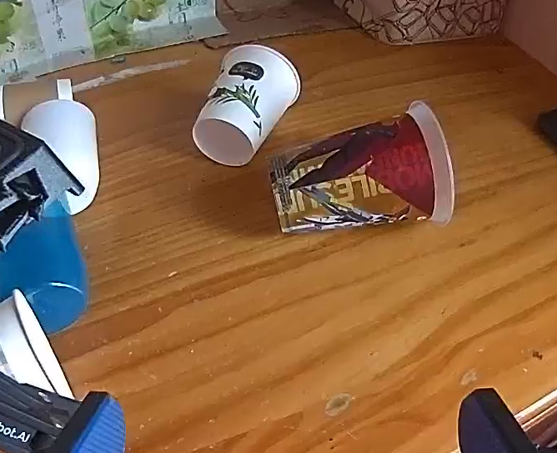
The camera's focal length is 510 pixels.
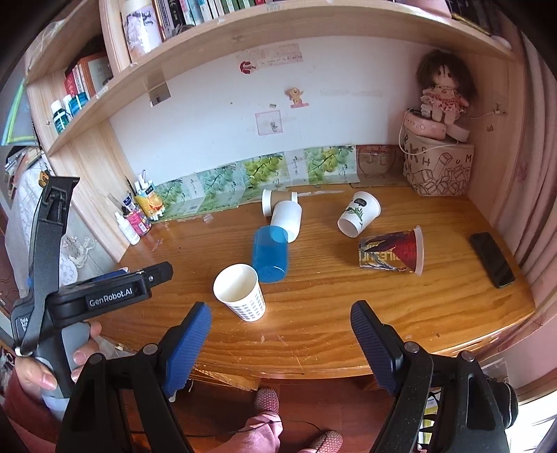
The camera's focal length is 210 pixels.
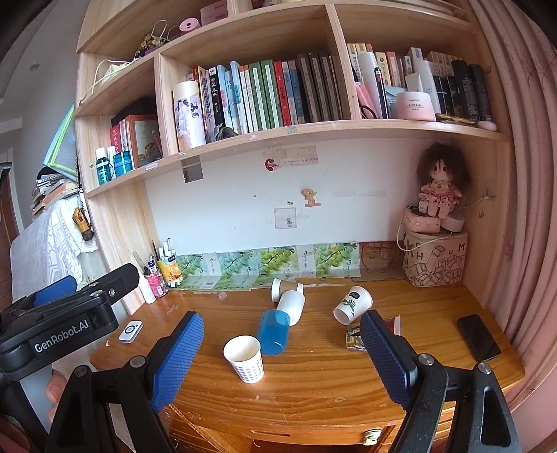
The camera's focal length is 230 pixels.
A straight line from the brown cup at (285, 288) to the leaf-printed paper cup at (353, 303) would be 7.8 in long.
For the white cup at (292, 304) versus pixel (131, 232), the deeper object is pixel (131, 232).
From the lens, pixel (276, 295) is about 24.1 in away.
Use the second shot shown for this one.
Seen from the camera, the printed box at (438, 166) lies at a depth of 16.7 in.
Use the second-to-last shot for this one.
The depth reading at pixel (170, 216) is 27.4 in.
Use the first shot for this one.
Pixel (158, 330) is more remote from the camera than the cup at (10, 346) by 3.6 in.
